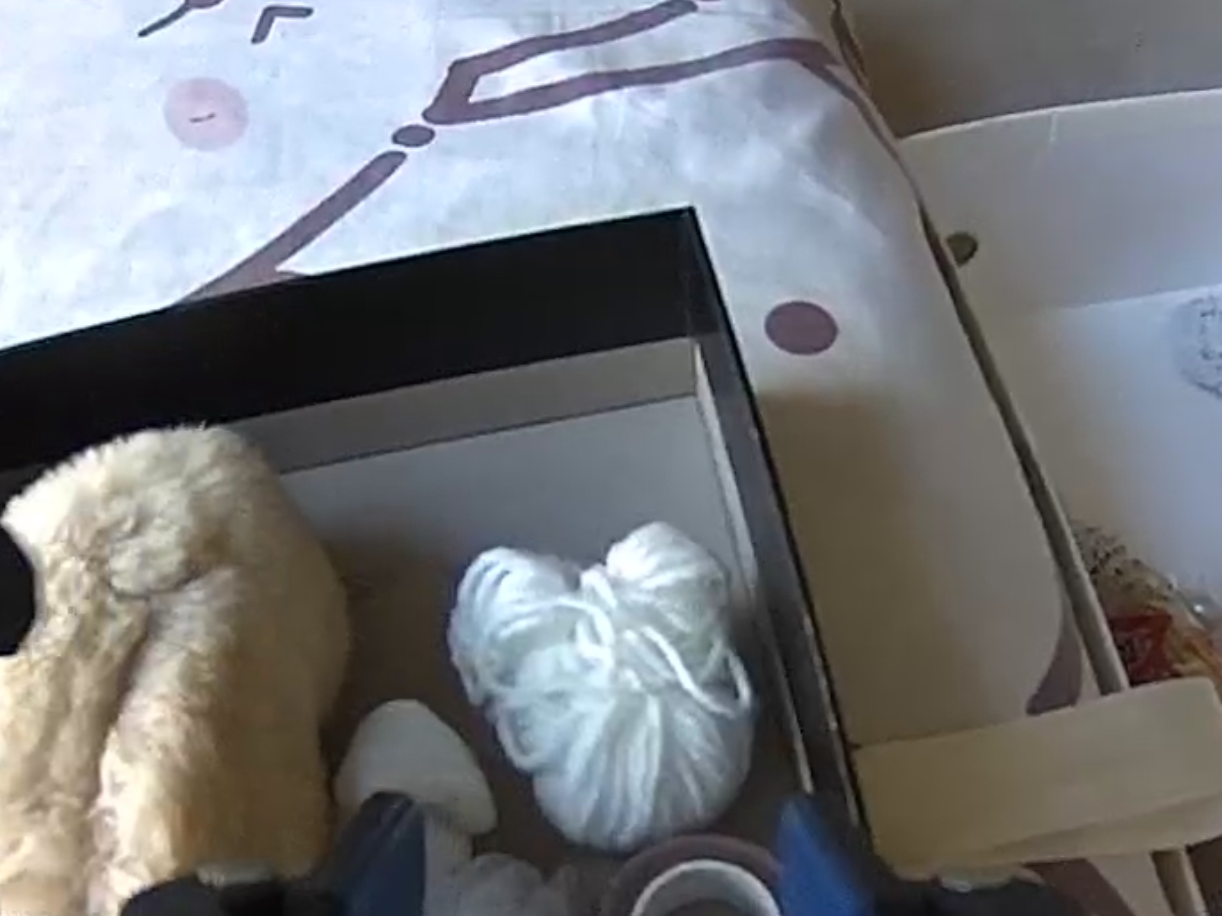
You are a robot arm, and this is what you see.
Query: Where in 3D space is the white yarn ball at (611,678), relative to the camera? Use the camera axes x right, y down, z forward and give the answer in centimeters.
Result: [0.2, 3.3, 26.3]
